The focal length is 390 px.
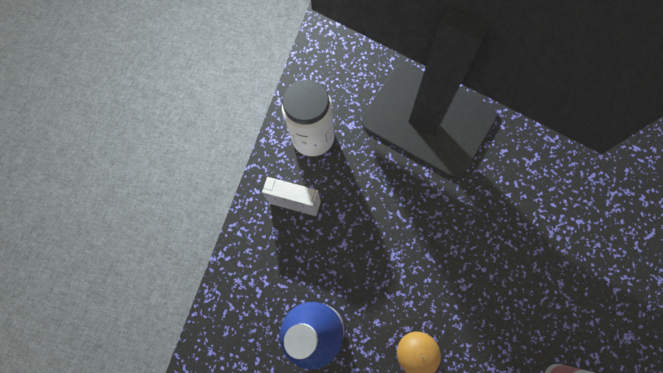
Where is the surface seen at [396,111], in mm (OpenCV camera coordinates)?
(124, -144, 753)

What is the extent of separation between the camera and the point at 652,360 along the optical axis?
0.61 meters

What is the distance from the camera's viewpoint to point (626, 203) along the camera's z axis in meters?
0.69

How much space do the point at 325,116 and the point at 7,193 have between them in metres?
1.53

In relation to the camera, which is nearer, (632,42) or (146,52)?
(632,42)

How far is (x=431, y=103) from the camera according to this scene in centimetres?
65.0

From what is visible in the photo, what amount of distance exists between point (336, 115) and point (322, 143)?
99mm

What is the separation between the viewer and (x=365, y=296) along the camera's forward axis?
2.166ft

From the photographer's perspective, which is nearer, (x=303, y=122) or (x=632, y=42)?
(x=632, y=42)

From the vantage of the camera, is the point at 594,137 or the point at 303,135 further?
the point at 303,135

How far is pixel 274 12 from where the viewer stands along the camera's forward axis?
172.8cm

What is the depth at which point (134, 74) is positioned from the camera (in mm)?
1659

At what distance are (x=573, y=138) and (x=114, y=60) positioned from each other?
176.6 cm

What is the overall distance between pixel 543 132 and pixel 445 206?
0.24 m

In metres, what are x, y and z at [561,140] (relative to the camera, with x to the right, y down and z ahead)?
(0.429, -0.085, 0.731)

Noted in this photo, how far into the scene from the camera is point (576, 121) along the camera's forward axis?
53.7 cm

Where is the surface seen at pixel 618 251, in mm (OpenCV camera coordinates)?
(487, 110, 666)

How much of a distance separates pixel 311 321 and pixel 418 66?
56.9 centimetres

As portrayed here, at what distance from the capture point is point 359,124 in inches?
29.87

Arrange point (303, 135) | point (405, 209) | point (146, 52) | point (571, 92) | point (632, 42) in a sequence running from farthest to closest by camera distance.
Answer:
1. point (146, 52)
2. point (405, 209)
3. point (303, 135)
4. point (571, 92)
5. point (632, 42)

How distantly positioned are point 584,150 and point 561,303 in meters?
0.28

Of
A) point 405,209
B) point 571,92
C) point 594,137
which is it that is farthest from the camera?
point 405,209

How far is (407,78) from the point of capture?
2.540 feet
